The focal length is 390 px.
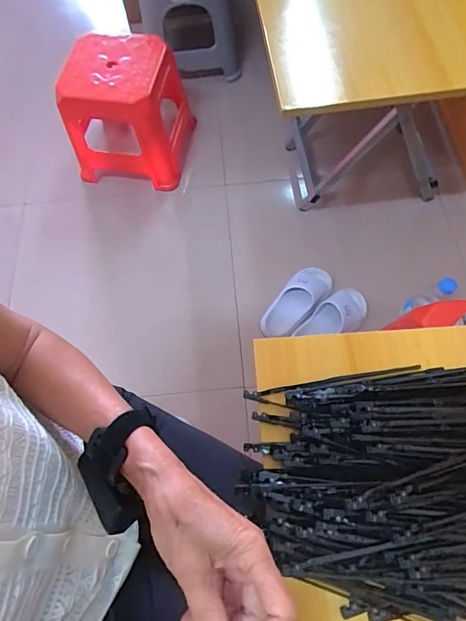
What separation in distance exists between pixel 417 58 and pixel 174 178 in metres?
0.748

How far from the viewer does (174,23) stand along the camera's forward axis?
54.23 inches

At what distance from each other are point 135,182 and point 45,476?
902mm

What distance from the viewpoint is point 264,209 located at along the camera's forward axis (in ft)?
3.653

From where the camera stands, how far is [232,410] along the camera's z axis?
896 mm

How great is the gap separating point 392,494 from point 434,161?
3.601ft

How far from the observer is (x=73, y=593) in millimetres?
337

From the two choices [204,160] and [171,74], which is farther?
[204,160]

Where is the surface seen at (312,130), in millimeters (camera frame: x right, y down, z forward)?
(243, -551, 1191)

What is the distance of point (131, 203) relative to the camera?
109.6 centimetres

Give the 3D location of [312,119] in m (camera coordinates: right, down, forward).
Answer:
(0.235, -0.562, 1.142)

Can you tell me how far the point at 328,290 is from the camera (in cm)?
100.6

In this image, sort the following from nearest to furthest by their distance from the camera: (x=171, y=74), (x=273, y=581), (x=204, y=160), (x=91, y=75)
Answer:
(x=273, y=581), (x=91, y=75), (x=171, y=74), (x=204, y=160)

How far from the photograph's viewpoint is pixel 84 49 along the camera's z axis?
84.1cm

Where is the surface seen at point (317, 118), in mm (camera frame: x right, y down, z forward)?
(247, -565, 1142)

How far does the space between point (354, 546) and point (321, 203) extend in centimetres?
95.8

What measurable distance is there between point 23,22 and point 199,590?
4.174 ft

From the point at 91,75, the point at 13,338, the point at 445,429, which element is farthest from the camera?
the point at 91,75

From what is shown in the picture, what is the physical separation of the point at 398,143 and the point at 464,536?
1083 mm

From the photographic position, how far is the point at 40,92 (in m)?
1.133

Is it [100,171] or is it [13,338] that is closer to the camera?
[13,338]

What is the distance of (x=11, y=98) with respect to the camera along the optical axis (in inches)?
46.55

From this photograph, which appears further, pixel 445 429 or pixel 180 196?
pixel 180 196
